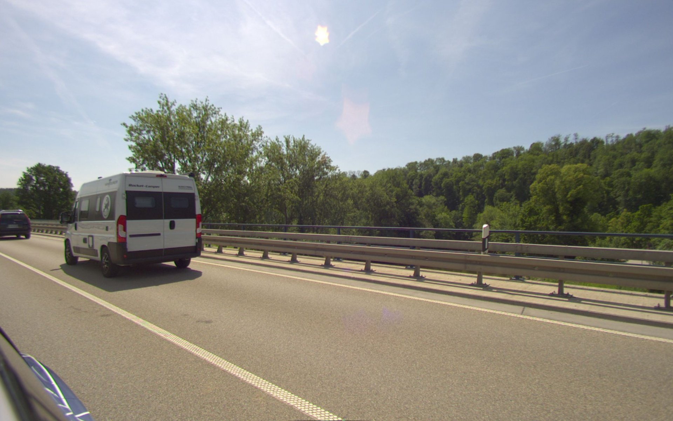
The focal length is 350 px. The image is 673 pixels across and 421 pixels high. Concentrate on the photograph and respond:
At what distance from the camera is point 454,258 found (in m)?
6.75

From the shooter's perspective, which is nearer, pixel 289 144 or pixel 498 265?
pixel 498 265

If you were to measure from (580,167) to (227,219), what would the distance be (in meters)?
90.7

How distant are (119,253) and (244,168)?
38.8 m

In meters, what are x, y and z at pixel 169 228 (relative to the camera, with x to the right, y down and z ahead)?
(-3.34, 0.38, 7.23)

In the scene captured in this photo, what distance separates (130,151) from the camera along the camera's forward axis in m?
46.9

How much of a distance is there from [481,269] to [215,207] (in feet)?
19.0

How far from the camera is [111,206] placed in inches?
311

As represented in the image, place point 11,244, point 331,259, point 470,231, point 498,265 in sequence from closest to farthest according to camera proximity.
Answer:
point 498,265
point 470,231
point 331,259
point 11,244

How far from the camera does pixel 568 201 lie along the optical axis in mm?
78319

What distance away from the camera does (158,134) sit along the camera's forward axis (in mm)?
49935

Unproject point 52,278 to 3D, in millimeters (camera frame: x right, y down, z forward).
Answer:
(-6681, 1612, 8366)

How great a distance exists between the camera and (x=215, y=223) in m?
8.07

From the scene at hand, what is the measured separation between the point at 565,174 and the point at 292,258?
8605cm

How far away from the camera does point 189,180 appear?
301 inches

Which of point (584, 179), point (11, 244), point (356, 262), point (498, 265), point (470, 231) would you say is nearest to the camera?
point (498, 265)

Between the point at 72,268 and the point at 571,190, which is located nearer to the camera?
the point at 72,268

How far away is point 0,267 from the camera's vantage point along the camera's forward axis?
10344mm

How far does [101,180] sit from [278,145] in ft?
207

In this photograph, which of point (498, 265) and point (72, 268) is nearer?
point (498, 265)

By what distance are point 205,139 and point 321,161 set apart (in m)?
30.1

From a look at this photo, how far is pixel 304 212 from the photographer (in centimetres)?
6830

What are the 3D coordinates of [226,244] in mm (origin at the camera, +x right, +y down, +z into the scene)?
(-2480, 811, 8254)
